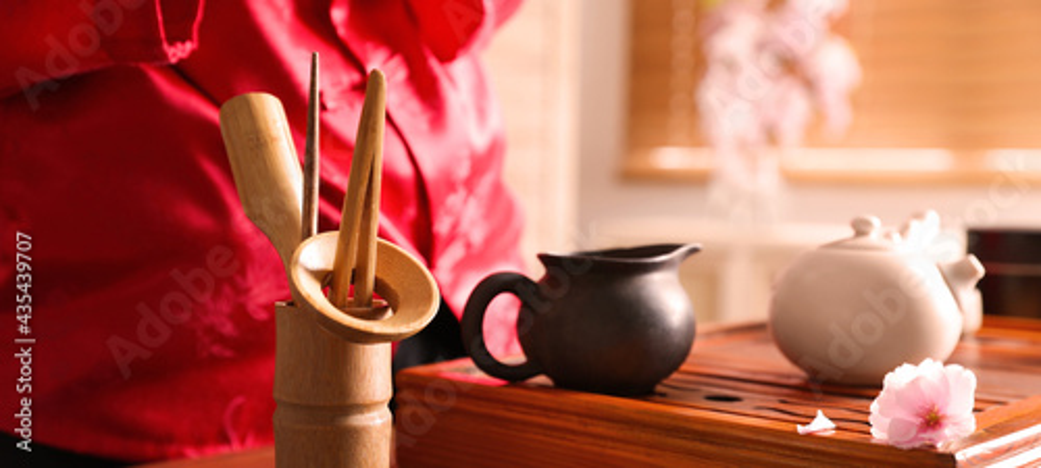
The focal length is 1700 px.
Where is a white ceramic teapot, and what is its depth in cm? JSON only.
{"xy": [873, 302], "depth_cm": 98.6}
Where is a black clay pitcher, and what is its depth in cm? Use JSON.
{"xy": [594, 319], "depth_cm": 92.0}
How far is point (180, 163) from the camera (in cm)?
98.7
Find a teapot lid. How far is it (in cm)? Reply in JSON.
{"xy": [867, 236], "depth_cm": 103.3}
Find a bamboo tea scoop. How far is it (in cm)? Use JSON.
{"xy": [265, 167], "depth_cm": 79.9}
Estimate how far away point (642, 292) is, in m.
0.926
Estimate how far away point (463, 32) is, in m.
1.091
